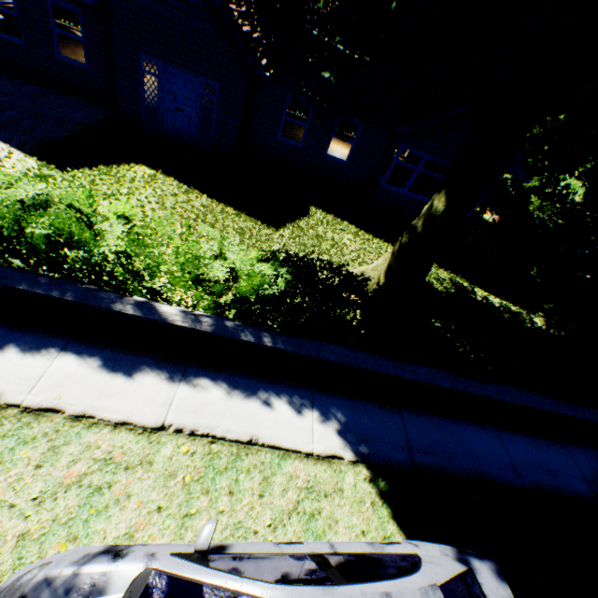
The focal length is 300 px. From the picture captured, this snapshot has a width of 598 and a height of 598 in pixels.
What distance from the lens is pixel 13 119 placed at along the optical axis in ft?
28.4

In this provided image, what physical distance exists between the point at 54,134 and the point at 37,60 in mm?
4505

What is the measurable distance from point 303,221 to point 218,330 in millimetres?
6118

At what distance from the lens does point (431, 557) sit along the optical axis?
3043 millimetres

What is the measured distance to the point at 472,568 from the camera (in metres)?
3.13

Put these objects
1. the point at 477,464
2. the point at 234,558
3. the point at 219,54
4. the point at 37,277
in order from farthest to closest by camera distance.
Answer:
1. the point at 219,54
2. the point at 477,464
3. the point at 37,277
4. the point at 234,558

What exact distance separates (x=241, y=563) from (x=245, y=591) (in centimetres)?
29

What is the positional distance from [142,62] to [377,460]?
42.3 feet

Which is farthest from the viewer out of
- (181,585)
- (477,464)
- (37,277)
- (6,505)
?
(477,464)

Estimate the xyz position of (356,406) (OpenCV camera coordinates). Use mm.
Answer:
(1046, 1964, 5441)

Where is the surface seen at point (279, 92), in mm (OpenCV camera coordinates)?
(-702, -7587, 10961)

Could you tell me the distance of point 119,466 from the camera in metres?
3.72

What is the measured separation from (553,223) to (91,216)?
579 inches

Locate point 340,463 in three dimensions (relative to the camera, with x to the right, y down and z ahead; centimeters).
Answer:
(64, 255, 462)

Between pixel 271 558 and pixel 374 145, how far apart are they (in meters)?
13.1

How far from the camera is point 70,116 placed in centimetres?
986

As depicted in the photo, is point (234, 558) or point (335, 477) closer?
point (234, 558)

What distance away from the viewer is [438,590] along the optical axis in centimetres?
260

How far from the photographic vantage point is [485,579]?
10.2 ft

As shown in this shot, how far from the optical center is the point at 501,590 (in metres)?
3.10

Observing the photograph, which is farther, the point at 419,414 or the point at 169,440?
the point at 419,414

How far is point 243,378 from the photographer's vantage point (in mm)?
5113

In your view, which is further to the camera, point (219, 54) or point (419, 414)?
point (219, 54)
